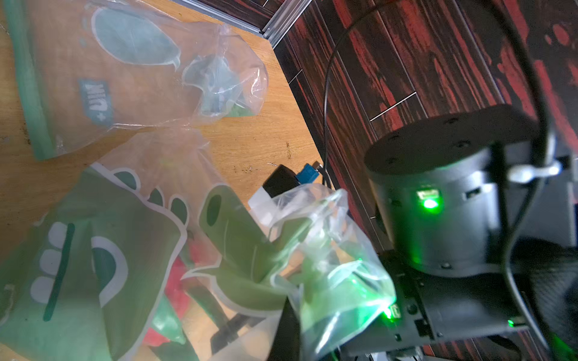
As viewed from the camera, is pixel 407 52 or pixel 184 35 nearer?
pixel 184 35

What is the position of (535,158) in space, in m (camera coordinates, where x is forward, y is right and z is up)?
(0.075, 0.090, 0.009)

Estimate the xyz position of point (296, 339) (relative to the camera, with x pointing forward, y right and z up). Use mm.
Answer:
(68, 1, -49)

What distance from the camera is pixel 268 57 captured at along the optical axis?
21.49 inches

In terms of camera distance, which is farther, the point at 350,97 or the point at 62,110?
the point at 350,97

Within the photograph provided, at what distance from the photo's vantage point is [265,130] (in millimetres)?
444

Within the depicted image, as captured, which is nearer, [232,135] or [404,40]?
[232,135]

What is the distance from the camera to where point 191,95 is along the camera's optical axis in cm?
32.5

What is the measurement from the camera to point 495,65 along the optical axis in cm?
37.0

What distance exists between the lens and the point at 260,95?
13.66 inches

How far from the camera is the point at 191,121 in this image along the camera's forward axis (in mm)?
324

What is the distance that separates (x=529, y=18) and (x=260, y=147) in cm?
50.6

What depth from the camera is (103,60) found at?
0.26 meters

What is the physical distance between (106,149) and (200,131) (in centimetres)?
12.3

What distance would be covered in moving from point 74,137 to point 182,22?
28.5cm

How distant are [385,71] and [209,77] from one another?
38.5 centimetres

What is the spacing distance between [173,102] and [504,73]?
57.3 cm

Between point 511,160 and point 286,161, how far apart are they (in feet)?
1.30

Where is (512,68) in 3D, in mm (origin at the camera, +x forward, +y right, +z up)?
(359, 386, 191)

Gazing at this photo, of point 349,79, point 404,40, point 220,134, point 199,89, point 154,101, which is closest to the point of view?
point 154,101

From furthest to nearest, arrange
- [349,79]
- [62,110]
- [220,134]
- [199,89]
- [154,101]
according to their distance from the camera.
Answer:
[349,79] > [220,134] > [199,89] > [154,101] > [62,110]

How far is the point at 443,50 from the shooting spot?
16.00 inches

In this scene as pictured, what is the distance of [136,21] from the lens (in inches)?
12.03
